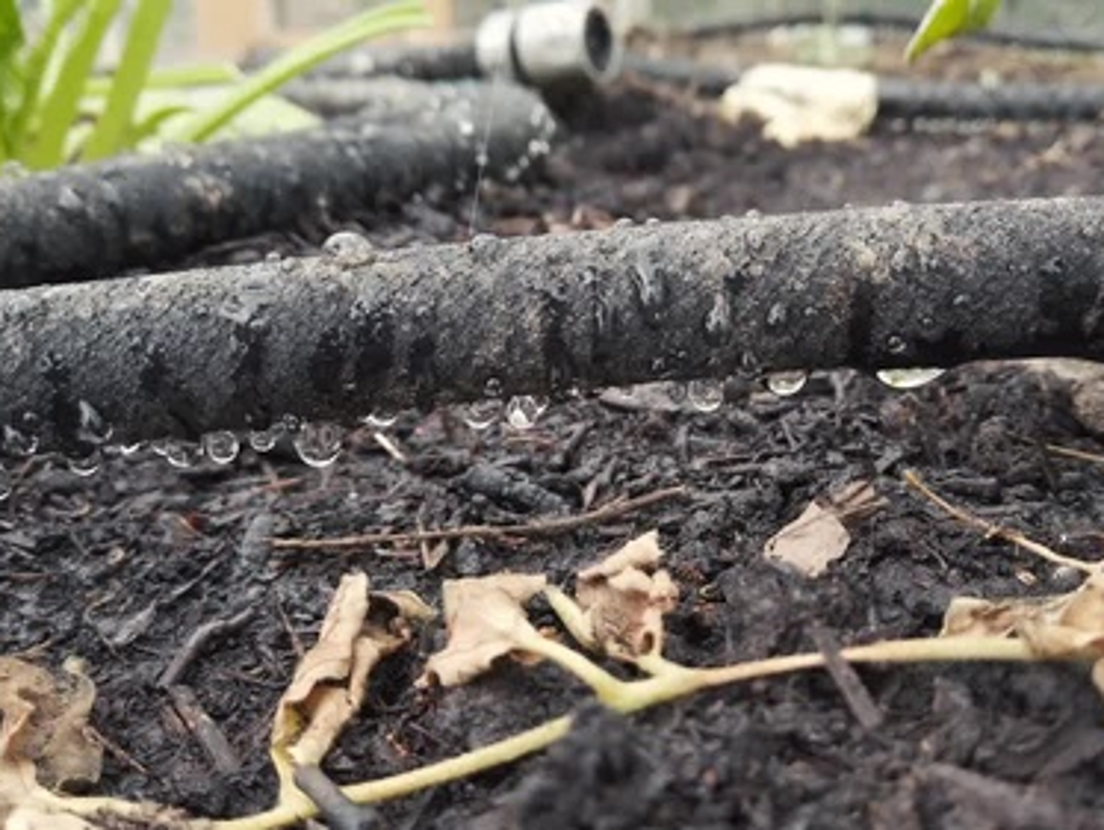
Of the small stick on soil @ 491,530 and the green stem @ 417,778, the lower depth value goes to the green stem.
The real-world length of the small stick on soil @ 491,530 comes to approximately 0.050 m.
